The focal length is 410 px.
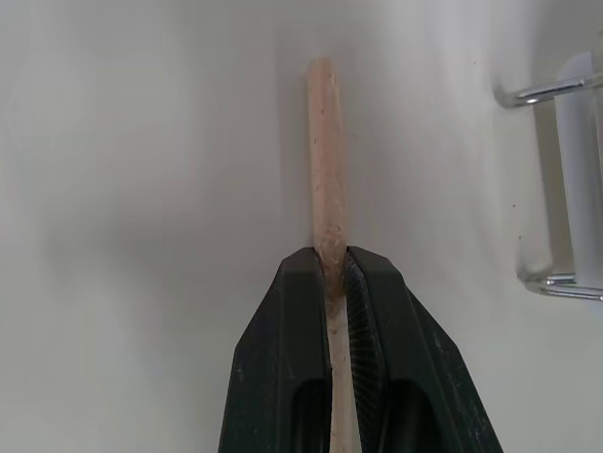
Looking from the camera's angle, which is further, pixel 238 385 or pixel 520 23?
pixel 520 23

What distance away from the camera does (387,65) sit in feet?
0.34

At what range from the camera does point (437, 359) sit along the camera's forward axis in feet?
0.21

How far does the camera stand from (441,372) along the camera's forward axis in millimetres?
62

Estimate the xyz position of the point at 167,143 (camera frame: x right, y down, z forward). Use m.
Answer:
(-0.031, -0.019, 0.094)

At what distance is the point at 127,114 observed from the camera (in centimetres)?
9.2

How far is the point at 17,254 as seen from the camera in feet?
0.30

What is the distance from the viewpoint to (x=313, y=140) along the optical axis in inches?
3.89

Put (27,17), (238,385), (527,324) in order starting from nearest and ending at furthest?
1. (238,385)
2. (27,17)
3. (527,324)

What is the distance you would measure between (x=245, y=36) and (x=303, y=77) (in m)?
0.02

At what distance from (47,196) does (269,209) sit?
2.00 inches

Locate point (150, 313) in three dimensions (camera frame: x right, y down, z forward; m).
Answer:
(-0.036, 0.021, 0.095)

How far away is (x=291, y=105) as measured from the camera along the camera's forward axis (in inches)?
4.00

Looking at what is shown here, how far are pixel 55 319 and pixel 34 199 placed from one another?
29mm

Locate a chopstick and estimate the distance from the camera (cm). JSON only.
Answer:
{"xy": [323, 147], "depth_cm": 9.7}

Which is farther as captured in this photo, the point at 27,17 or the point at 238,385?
the point at 27,17

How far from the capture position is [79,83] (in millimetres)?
90

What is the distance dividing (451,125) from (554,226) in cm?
4.5
